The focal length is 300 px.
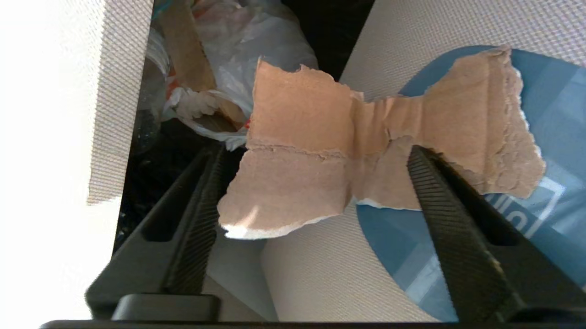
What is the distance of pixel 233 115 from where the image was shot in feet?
1.135
